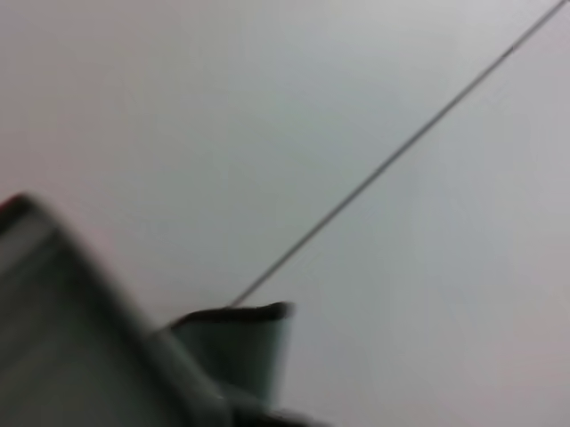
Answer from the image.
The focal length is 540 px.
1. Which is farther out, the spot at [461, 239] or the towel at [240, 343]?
spot at [461, 239]
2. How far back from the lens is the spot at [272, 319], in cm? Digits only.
39.1
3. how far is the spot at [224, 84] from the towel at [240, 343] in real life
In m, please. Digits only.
0.192
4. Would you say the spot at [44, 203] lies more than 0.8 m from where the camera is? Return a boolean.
false
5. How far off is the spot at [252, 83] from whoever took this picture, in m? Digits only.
0.421
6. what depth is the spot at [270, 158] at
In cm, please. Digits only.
42.9
